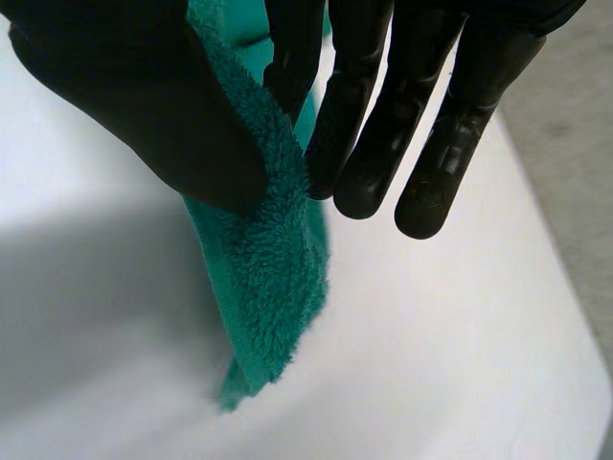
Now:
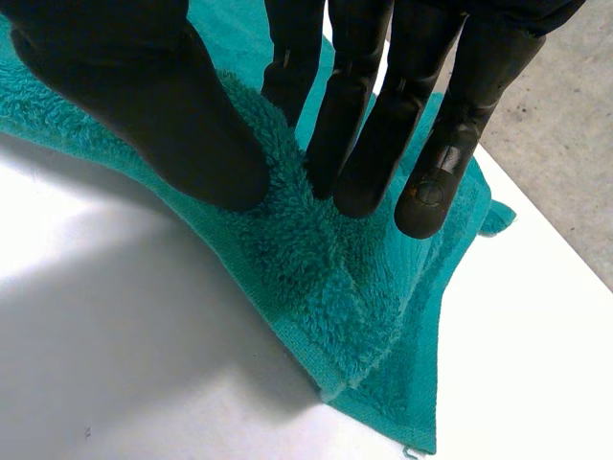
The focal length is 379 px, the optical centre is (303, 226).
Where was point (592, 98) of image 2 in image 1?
out of view
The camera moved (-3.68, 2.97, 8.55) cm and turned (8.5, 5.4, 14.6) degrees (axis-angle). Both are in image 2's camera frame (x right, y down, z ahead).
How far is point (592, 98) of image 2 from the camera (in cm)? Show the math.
In image 1: out of view, so can't triangulate
Depth ≈ 52.0 cm
